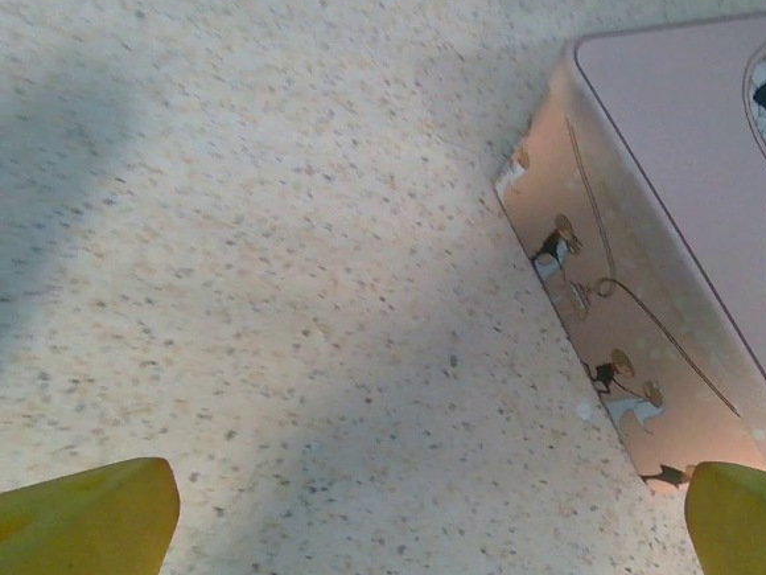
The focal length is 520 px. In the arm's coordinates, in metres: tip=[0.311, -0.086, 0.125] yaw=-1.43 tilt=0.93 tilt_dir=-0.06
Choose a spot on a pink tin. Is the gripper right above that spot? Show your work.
Pink tin: at (670, 189)
Going straight down, the gripper lands at: (353, 513)
Error right in the picture ≈ 0.090 m
Error up in the picture ≈ 0.100 m
Picture right, in the arm's axes = (cos(yaw), sin(yaw)) = (cos(-1.43), sin(-1.43)) = (0.140, -0.990)
Picture up, in the arm's axes = (-sin(yaw), cos(yaw)) = (0.990, 0.140)
Move = error right * picture right + error up * picture up = 0.090 * (0.140, -0.990) + 0.100 * (0.990, 0.140) = (0.112, -0.075) m
New position = tip + move = (0.311, -0.086) + (0.112, -0.075) = (0.423, -0.161) m
Length of the move = sqrt(0.112^2 + (-0.075)^2) = 0.135 m
Lined up (within 0.02 m)? 0.135 >= 0.02, so no
